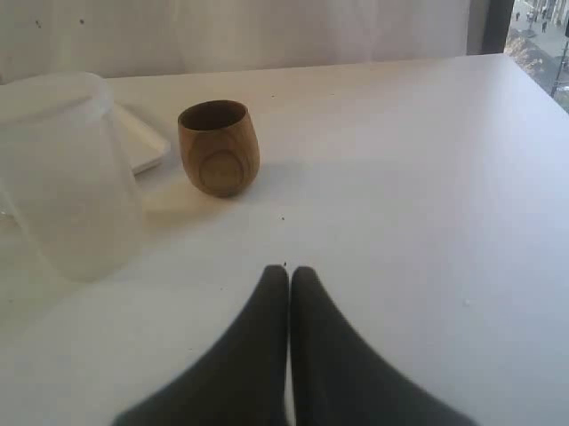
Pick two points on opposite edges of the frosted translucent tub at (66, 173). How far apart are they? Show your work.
Actual size ≈ 17.1 cm
Opposite edges: (42, 77), (87, 280)
Size in the image = √((87 − 42)² + (280 − 77)²) = 208 px
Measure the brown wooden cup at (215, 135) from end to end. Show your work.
Actual size ≈ 10.4 cm
Opposite edges: (207, 101), (231, 197)
Size in the image = √((231 − 207)² + (197 − 101)²) = 99 px
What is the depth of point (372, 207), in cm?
43.0
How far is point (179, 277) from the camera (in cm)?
37.7
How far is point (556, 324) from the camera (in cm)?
30.1
